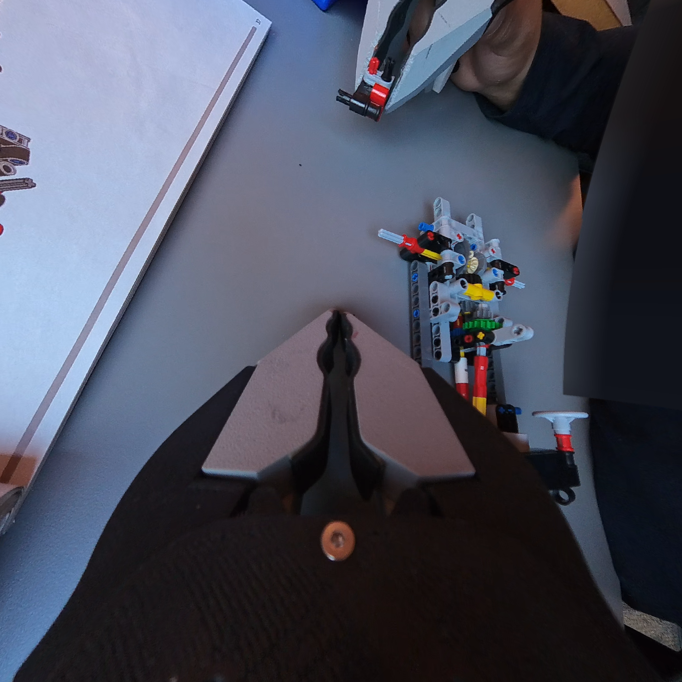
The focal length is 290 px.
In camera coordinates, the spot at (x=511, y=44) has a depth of 8.7 in.
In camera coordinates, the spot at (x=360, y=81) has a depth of 6.2 in.
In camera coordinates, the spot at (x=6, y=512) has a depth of 3.2 in.
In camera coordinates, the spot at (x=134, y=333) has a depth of 4.4 in.
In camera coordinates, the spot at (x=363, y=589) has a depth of 1.7 in.
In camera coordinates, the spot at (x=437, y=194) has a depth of 8.7 in.
